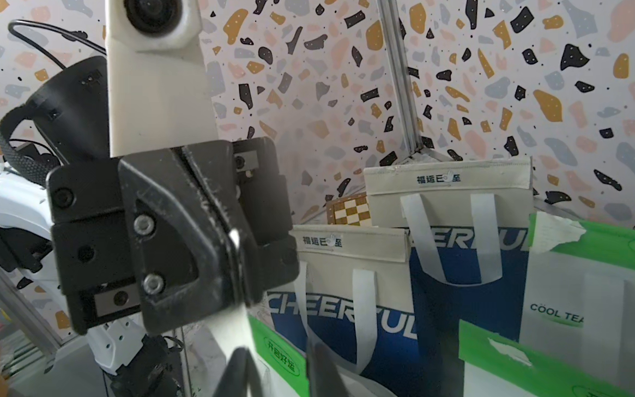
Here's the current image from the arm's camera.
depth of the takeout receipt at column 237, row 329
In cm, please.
9.9 cm
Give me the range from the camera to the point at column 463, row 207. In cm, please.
48.8 cm
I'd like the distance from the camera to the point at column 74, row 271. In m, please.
0.136 m
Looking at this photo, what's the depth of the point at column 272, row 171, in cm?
17.9 cm
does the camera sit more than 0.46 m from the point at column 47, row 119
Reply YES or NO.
NO
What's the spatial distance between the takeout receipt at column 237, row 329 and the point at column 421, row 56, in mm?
883 mm
